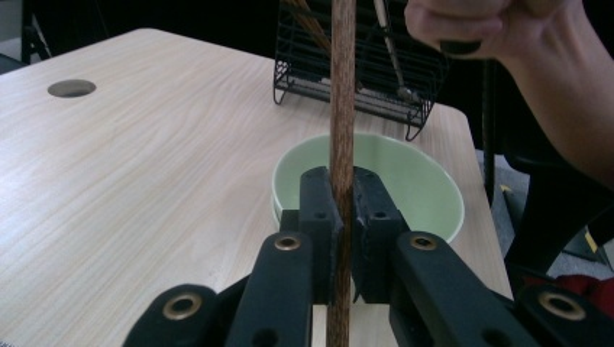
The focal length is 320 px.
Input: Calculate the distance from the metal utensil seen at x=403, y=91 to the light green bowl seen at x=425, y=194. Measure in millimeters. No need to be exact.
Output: Close to 237 millimetres.
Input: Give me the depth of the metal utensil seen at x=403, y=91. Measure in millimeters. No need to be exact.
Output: It's 429 millimetres away.
